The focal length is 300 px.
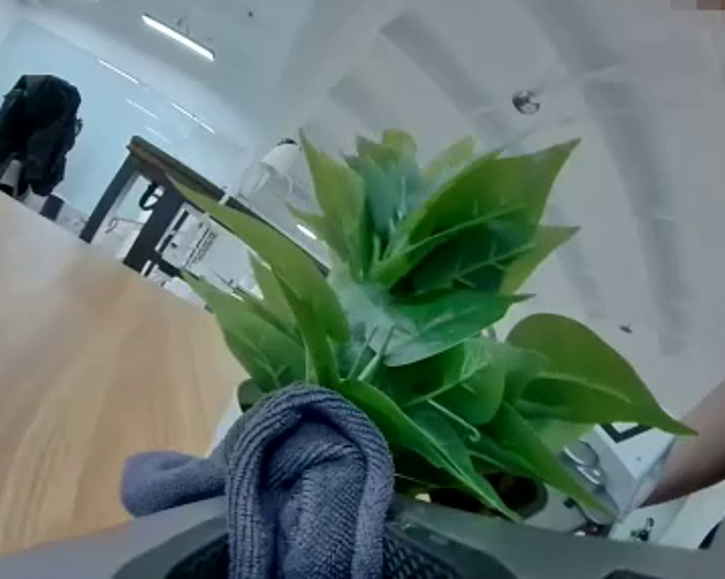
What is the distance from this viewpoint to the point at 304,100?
3838mm

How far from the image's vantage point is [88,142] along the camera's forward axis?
3.273 meters

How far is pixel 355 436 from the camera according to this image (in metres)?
0.079

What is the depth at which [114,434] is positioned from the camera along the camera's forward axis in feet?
0.511

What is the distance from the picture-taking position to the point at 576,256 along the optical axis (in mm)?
3966

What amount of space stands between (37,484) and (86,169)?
5289mm

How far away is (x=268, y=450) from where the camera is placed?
73mm

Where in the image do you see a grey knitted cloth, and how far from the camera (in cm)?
(306,539), 6.2 cm

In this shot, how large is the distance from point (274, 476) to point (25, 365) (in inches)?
9.15

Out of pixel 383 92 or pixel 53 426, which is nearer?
pixel 53 426

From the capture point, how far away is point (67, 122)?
3.954 ft

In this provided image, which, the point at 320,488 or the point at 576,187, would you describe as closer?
the point at 320,488

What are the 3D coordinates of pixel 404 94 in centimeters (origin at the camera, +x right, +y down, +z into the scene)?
(54.6, -233.7, 349.4)

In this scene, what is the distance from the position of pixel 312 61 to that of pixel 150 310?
4101mm

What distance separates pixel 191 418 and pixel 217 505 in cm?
21.8

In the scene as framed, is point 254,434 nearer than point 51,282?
Yes

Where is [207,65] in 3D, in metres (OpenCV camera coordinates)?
(-2.029, -3.303, 3.638)

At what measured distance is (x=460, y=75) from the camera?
2.881 m
